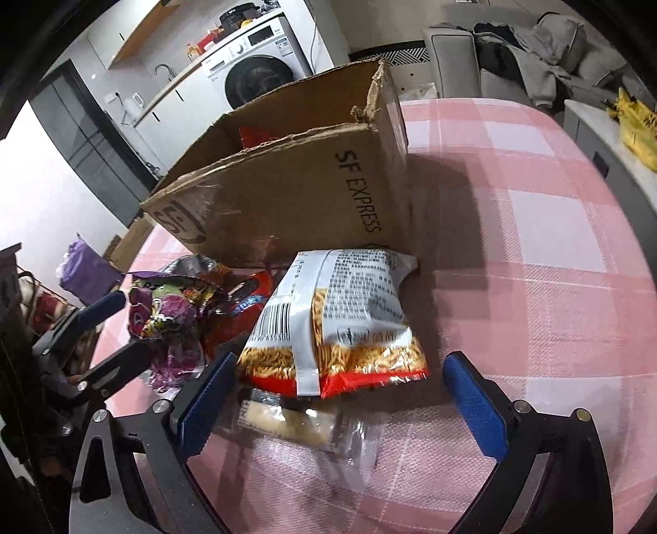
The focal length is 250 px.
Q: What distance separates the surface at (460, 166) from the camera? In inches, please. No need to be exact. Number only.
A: 8
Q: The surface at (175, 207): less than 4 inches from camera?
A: No
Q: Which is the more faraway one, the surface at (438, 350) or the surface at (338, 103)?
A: surface at (338, 103)
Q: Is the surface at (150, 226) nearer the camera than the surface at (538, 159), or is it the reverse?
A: surface at (538, 159)
